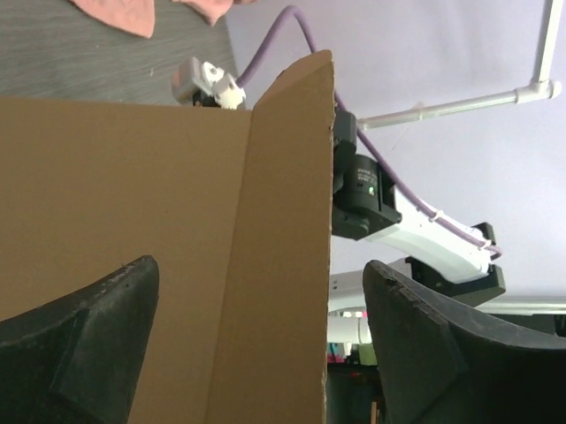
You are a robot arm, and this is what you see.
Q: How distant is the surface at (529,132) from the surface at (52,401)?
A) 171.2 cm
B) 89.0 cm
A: B
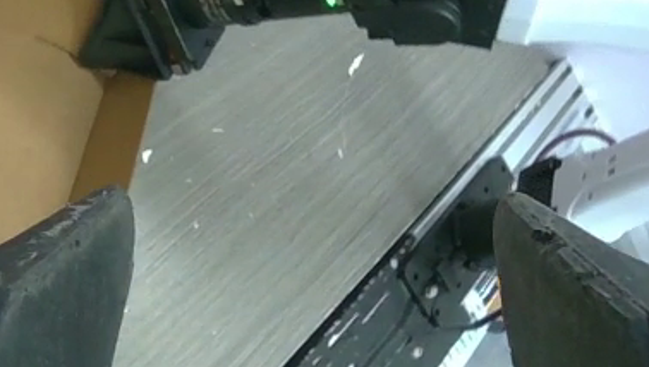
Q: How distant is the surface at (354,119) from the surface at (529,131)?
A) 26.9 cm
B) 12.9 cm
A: A
